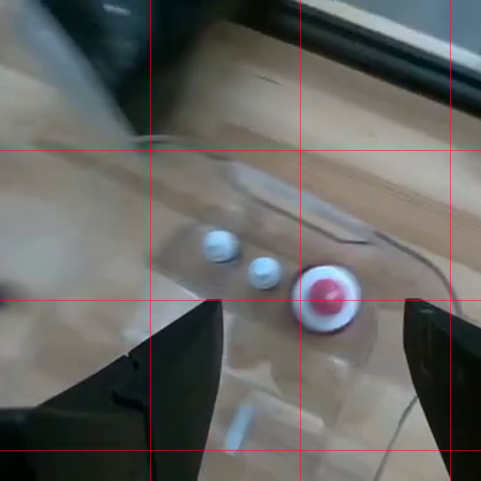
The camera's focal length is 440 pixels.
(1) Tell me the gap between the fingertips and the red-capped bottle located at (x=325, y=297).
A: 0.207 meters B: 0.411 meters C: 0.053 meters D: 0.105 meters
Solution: D
